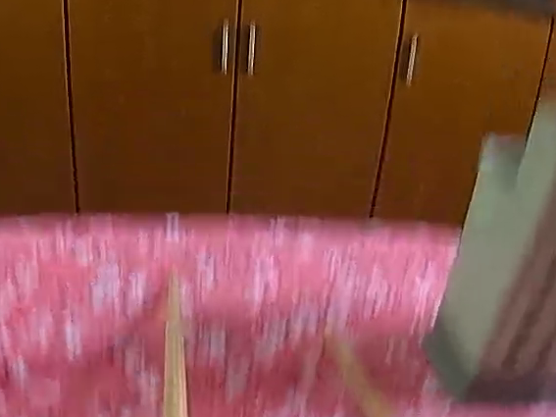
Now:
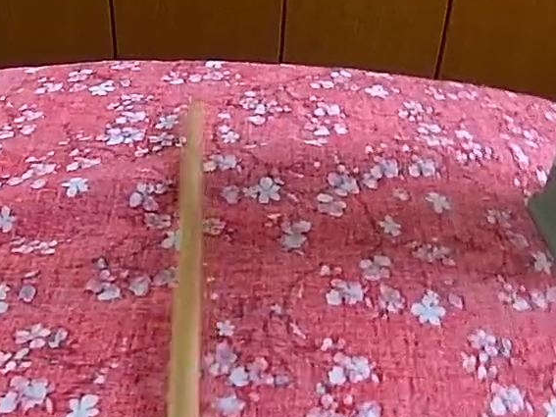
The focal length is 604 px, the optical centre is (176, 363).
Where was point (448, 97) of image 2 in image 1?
[366, 239]
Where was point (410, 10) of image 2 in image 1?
[352, 120]
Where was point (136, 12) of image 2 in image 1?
[96, 130]
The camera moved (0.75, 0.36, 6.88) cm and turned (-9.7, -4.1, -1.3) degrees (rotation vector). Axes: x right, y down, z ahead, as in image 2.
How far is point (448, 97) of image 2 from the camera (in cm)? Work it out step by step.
Same point in image 1: (366, 239)
Lens distortion: too large to triangulate
Estimated depth ≈ 25.6 cm
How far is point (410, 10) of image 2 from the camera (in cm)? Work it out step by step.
Same point in image 1: (352, 120)
Lens distortion: too large to triangulate
Estimated depth ≈ 109.3 cm
